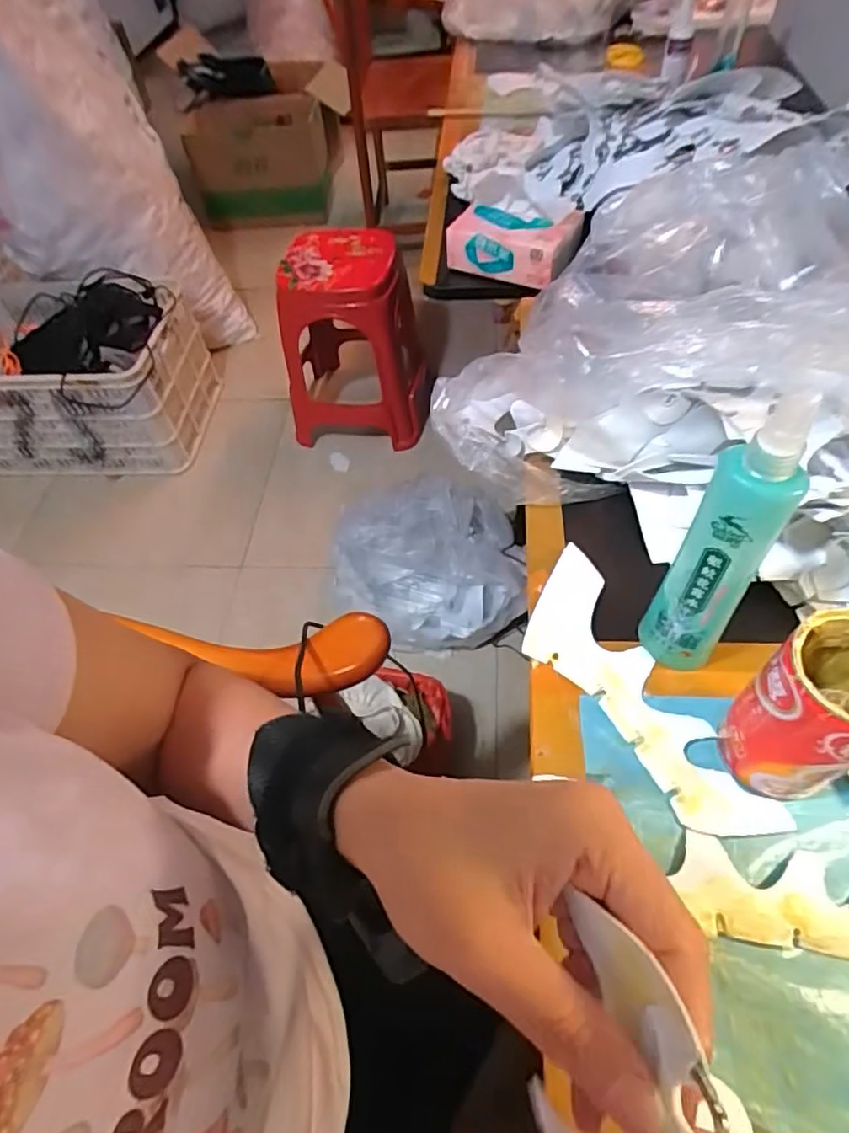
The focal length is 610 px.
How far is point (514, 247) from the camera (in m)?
0.69
